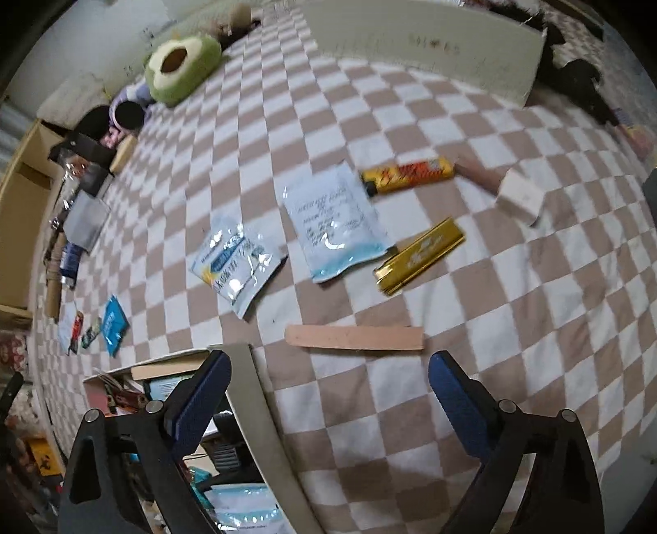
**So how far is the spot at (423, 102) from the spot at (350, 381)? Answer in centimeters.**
29.0 centimeters.

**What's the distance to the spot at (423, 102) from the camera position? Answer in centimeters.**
21.6 centimeters.

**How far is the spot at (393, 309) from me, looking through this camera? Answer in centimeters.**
18.0 centimeters.

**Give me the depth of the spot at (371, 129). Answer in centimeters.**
22.1 centimeters.

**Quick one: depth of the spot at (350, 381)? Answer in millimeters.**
175 millimeters.

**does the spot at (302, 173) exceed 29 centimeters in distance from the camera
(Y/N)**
N.

